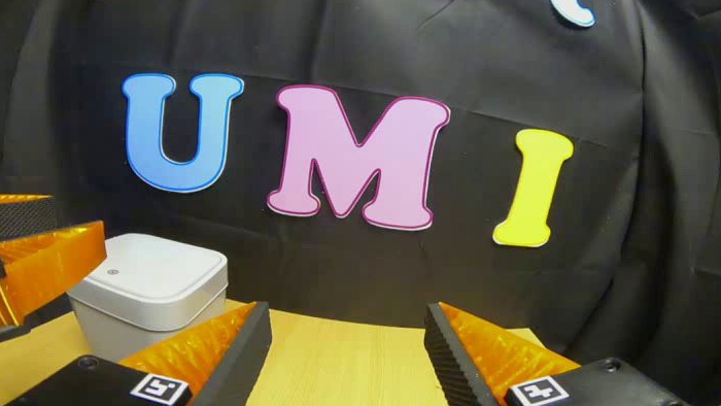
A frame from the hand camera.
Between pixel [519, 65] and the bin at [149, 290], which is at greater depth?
pixel [519, 65]

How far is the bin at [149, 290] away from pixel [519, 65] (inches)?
about 33.2 inches

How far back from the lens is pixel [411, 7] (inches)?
about 24.0 inches

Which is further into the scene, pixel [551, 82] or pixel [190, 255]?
pixel [551, 82]

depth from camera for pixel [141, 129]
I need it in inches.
about 24.7 inches

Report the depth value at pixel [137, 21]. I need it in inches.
about 21.1 inches

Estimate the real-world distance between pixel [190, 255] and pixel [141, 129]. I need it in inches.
about 16.6 inches

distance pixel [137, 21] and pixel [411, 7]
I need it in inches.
about 26.2 inches

